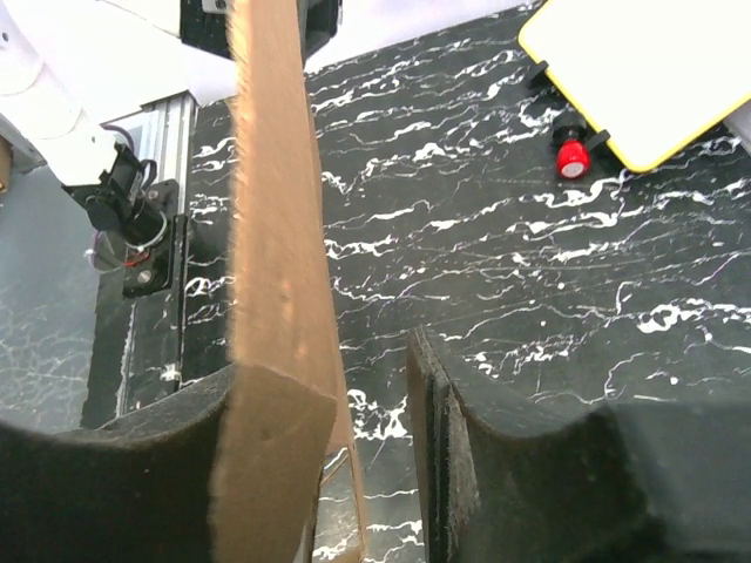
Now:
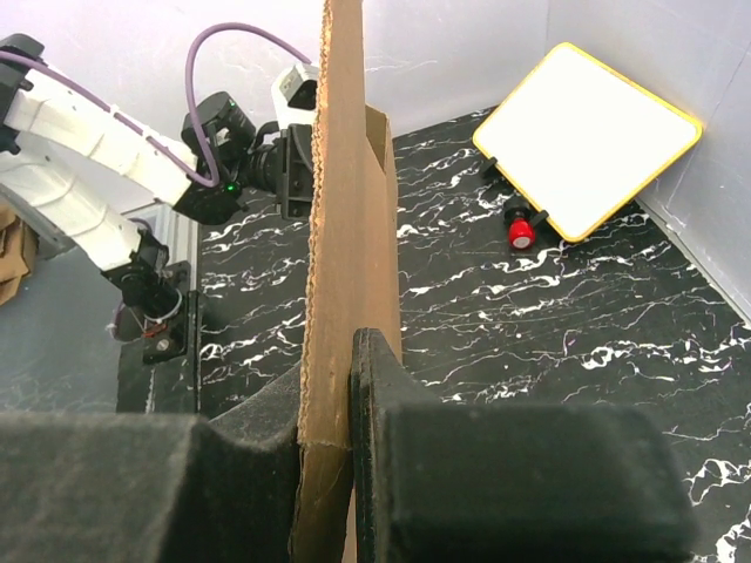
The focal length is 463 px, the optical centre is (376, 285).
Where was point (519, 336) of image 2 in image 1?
[561, 286]
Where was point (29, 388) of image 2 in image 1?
[3, 318]
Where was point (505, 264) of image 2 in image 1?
[549, 196]
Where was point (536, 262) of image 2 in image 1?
[589, 195]
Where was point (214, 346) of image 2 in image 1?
[201, 280]
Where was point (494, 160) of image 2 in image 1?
[544, 64]
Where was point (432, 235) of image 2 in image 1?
[461, 157]
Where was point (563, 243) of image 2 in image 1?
[625, 173]
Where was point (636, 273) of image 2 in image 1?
[717, 215]
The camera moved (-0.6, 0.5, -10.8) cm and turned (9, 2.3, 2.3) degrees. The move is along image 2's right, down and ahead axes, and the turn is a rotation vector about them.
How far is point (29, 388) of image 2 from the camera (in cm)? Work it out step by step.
In image 1: (3, 318)
Lens distortion: small
Corrected for the turn = (3, 318) rotated by (-9, -2.3, -2.3) degrees = (-36, 412)
Parallax in x = -36 - 29 = -65 px
Pixels from centre = -36 - 376 = -412 px
Depth = (focal length * move right - pixels from centre * move ahead) / parallax = (463 * (-0.6) - (-412) * (-10.8)) / (-65) = (-277.8 - 4449.6) / (-65) = -4727.4 / (-65) = 72.7 cm
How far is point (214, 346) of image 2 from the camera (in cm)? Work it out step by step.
In image 1: (201, 280)
Lens distortion: small
Corrected for the turn = (201, 280) rotated by (-9, -2.3, -2.3) degrees = (179, 361)
Parallax in x = 179 - 214 = -35 px
Pixels from centre = 179 - 376 = -197 px
Depth = (focal length * move right - pixels from centre * move ahead) / parallax = (463 * (-0.6) - (-197) * (-10.8)) / (-35) = (-277.8 - 2127.6) / (-35) = -2405.4 / (-35) = 68.7 cm
